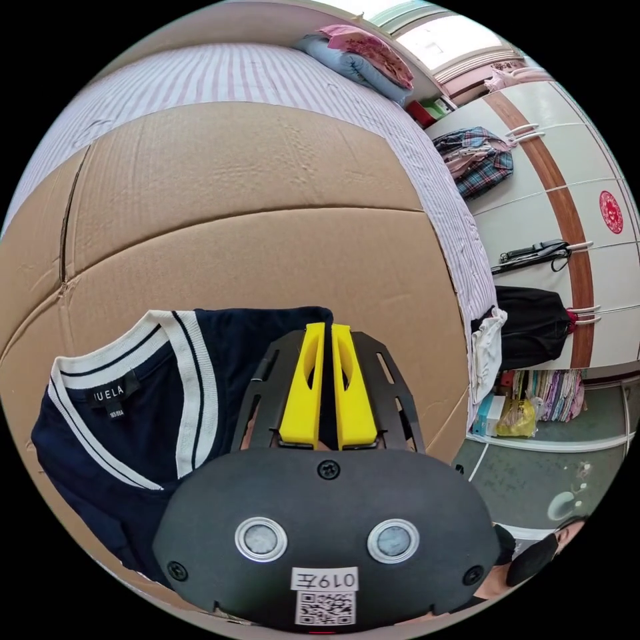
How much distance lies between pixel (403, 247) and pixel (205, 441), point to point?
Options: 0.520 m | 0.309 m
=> 0.520 m
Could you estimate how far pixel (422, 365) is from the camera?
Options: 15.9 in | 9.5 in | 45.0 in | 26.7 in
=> 15.9 in
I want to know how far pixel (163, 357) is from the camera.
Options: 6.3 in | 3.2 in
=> 6.3 in
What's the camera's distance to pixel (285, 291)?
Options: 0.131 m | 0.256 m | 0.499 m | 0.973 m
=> 0.256 m
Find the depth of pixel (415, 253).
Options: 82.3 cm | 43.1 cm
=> 43.1 cm
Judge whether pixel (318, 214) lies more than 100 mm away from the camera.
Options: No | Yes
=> Yes
